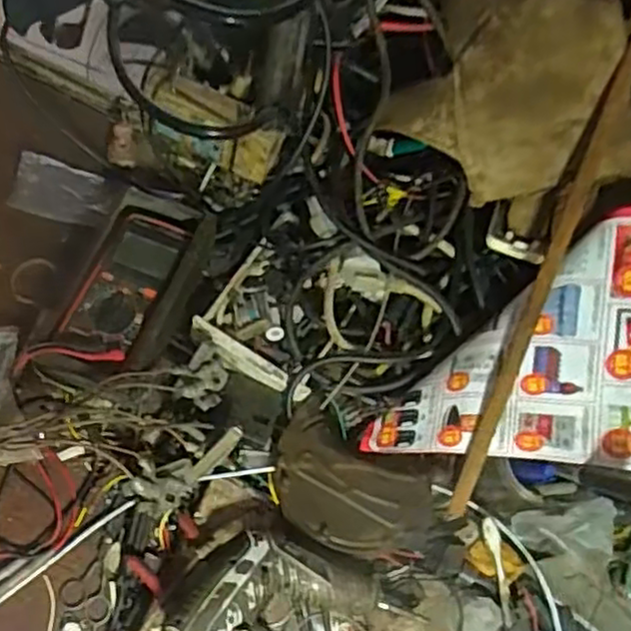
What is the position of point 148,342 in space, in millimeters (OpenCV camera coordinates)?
(-155, 25, 624)

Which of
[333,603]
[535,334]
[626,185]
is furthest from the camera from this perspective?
[626,185]

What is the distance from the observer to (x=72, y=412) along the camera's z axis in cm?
54.9

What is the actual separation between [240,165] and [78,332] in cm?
21.5

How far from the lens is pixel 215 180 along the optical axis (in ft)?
2.467

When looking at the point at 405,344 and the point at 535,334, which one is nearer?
the point at 535,334

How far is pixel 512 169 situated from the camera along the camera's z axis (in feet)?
2.127

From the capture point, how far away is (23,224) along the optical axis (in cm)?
69.5

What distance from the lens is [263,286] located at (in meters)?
0.697

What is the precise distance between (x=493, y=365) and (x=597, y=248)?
11.7cm

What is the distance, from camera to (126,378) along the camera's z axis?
597 millimetres

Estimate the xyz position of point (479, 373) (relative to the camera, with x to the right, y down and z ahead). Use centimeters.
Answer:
(12.8, 5.3, 61.1)

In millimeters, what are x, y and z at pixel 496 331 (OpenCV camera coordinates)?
(141, 19, 621)

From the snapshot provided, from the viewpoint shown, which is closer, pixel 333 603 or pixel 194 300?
pixel 333 603

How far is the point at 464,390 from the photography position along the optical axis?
608 millimetres

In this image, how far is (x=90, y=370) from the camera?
608 millimetres

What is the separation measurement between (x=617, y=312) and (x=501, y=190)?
137 mm

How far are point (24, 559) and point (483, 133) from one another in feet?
1.746

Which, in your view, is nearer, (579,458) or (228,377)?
(579,458)

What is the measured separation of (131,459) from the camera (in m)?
0.586

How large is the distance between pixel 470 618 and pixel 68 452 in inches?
15.35

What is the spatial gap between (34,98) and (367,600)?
64.7cm

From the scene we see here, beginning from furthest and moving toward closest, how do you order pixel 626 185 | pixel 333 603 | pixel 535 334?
pixel 626 185 > pixel 535 334 > pixel 333 603
